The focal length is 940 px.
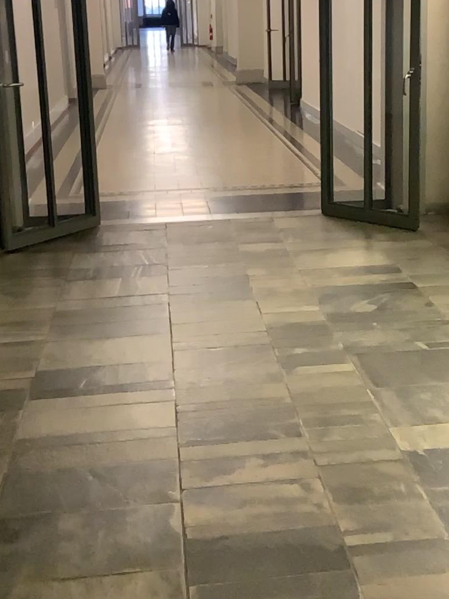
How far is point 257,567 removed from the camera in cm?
266

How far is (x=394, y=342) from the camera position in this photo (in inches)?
167

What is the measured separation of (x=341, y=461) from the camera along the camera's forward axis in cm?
322

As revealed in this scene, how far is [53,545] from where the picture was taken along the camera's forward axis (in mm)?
2819

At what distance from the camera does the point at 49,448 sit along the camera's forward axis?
11.2ft

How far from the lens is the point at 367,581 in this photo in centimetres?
259

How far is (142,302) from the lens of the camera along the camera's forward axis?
4936 millimetres

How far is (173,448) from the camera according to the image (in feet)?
11.0
